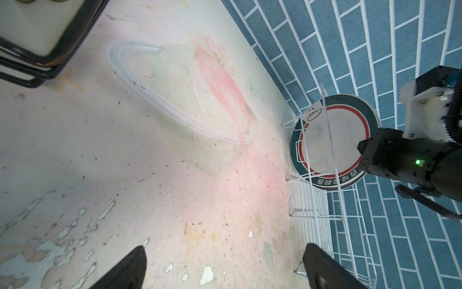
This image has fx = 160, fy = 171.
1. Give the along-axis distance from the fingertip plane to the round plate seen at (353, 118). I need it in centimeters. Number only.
25.9
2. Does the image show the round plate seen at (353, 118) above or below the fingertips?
above
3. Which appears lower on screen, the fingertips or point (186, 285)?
point (186, 285)
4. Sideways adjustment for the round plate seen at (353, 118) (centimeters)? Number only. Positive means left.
-25.9
